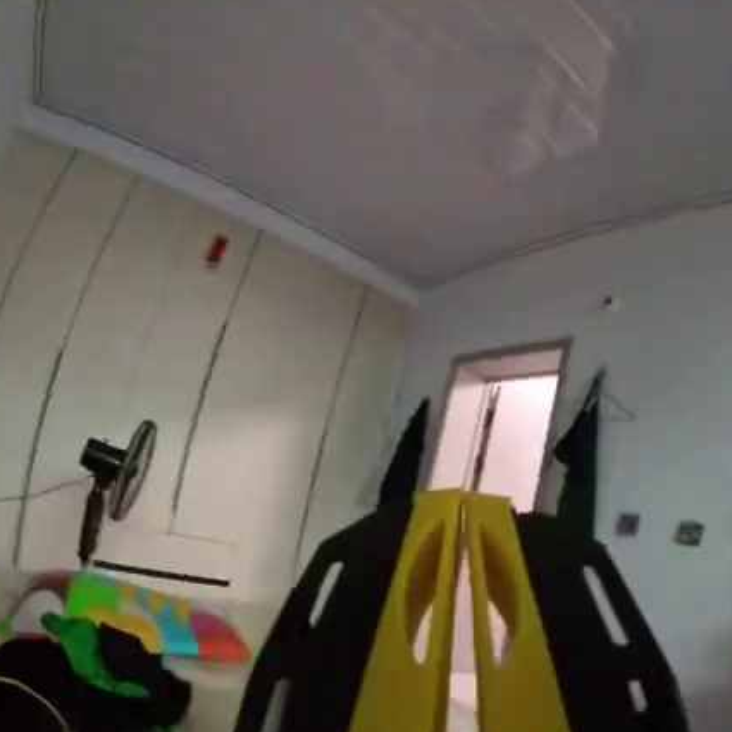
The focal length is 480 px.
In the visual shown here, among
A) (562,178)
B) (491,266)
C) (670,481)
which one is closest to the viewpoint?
(670,481)

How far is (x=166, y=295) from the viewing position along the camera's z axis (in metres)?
3.059

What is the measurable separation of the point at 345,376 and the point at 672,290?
2.302 metres

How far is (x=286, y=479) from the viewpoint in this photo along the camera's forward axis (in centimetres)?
332.4

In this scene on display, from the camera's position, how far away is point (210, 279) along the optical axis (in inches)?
126.70

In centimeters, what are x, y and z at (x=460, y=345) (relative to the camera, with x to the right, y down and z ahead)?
(65.6, -15.5, 338.6)

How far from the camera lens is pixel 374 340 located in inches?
149.03

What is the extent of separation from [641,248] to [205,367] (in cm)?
270.2

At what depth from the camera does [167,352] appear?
3.024m

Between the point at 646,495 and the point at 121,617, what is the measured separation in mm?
1963

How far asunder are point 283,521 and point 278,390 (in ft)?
2.967

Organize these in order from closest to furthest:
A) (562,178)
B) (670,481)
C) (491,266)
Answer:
(670,481), (562,178), (491,266)

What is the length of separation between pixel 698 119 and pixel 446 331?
7.364 ft

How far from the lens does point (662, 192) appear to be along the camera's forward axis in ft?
7.260

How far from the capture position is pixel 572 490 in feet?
6.817

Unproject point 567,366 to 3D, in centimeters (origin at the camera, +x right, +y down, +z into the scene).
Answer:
(107.8, -3.1, 247.3)

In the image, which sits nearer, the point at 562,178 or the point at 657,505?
the point at 657,505

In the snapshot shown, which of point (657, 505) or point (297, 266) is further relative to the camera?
point (297, 266)

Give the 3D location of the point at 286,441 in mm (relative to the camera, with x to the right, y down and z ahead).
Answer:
(-559, 506, 3354)

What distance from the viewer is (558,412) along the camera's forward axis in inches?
94.37

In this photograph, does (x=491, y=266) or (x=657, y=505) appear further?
(x=491, y=266)

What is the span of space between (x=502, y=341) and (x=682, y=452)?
1.472m

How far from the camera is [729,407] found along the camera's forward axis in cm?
159.3
